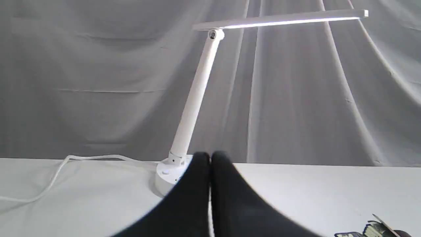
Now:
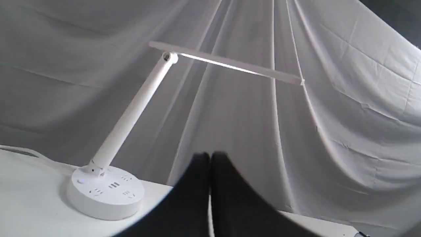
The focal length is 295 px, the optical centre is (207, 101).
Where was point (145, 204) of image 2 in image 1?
hidden
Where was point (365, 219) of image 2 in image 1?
out of view
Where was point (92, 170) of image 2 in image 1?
[173, 160]
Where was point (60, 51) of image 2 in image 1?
[118, 66]
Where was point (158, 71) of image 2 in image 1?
[207, 51]
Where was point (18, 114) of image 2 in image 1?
[99, 131]
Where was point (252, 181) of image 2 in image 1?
[333, 145]
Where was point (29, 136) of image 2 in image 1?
[113, 148]
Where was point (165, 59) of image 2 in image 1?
[211, 37]
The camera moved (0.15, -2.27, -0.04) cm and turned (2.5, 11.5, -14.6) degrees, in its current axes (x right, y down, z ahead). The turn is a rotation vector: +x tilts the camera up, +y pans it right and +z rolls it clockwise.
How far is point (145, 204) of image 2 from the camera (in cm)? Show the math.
Match in image 1: hidden, so can't triangulate
Depth ≈ 62.4 cm
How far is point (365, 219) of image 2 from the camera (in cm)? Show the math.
Match in image 1: out of view, so can't triangulate
Depth ≈ 191.5 cm
